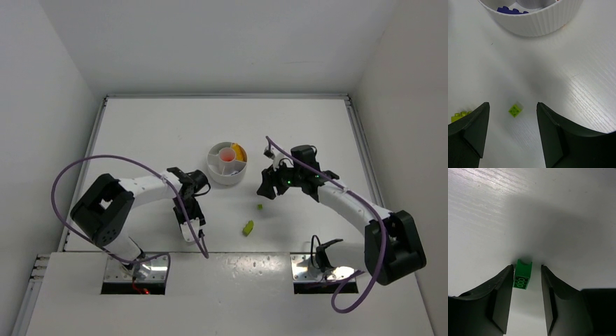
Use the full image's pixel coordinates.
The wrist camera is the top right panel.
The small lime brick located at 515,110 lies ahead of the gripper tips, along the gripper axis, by 3.9 centimetres.
